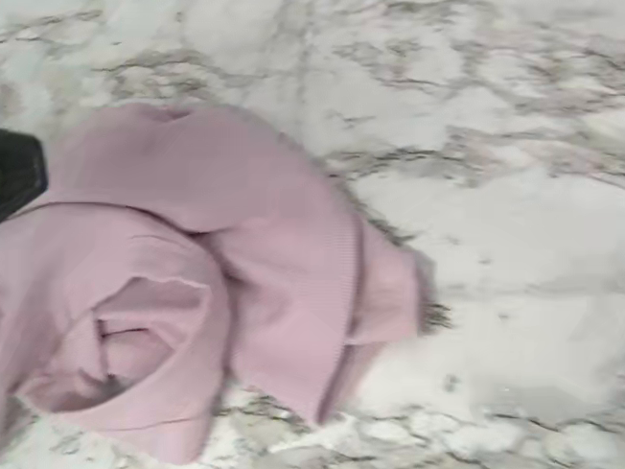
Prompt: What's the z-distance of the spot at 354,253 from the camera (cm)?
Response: 36 cm

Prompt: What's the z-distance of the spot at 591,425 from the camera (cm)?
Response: 29 cm

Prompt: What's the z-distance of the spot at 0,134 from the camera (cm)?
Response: 18 cm

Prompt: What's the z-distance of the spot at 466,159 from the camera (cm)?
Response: 38 cm

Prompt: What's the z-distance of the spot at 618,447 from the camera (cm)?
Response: 28 cm

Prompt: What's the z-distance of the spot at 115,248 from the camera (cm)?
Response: 37 cm

